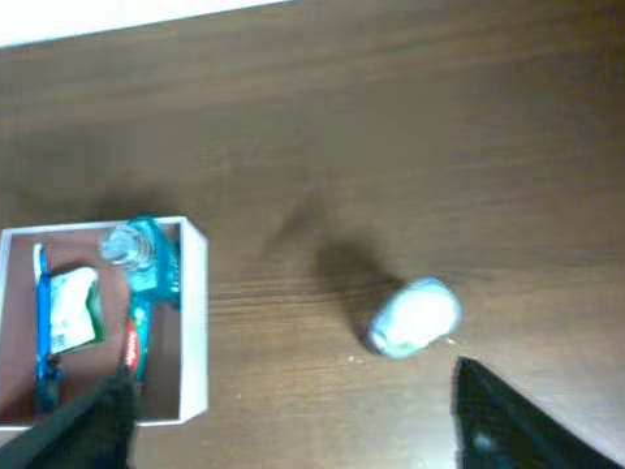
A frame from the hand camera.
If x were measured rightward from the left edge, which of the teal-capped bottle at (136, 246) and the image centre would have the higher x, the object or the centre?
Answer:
the centre
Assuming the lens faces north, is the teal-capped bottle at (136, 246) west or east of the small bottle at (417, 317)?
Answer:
west
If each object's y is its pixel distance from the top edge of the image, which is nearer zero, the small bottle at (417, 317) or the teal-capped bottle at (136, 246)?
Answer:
the teal-capped bottle
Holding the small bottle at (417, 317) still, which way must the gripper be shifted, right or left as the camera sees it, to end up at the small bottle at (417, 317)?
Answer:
right
